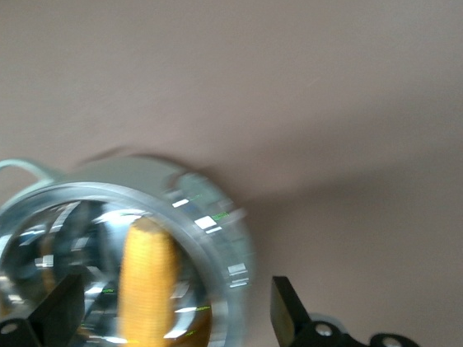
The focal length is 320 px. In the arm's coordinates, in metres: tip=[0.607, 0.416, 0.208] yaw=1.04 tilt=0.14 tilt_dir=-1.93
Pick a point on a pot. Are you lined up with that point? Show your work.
Pot: pixel (219, 229)
Going straight down, the gripper lands at: (202, 227)
Gap right in the picture ≈ 0.013 m
Gap up in the picture ≈ -0.008 m
Picture right, in the arm's axes = (cos(yaw), sin(yaw)) = (cos(1.04), sin(1.04)) = (0.506, 0.862)
Picture up, in the arm's axes = (-sin(yaw), cos(yaw)) = (-0.862, 0.506)
Move = gap right × picture right + gap up × picture up = 0.013 × (0.506, 0.862) + (-0.008) × (-0.862, 0.506) = (0.013, 0.007) m
Target = tip + move = (0.607, 0.416) + (0.013, 0.007) = (0.620, 0.423) m
Length of the move = √(0.013² + 0.007²) = 0.015 m
Lined up (within 0.02 m)? 0.015 < 0.02, so yes
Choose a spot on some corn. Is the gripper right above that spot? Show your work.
Corn: pixel (147, 287)
Going straight down, the gripper lands at: (202, 227)
Gap right in the picture ≈ -0.048 m
Gap up in the picture ≈ -0.053 m
Picture right, in the arm's axes = (cos(yaw), sin(yaw)) = (cos(1.04), sin(1.04)) = (0.506, 0.862)
Picture up, in the arm's axes = (-sin(yaw), cos(yaw)) = (-0.862, 0.506)
Move = gap right × picture right + gap up × picture up = -0.048 × (0.506, 0.862) + (-0.053) × (-0.862, 0.506) = (0.021, -0.068) m
Target = tip + move = (0.607, 0.416) + (0.021, -0.068) = (0.628, 0.348) m
Length of the move = √(0.021² + (-0.068)²) = 0.071 m
Lined up (within 0.02 m)? 0.071 ≥ 0.02, so no
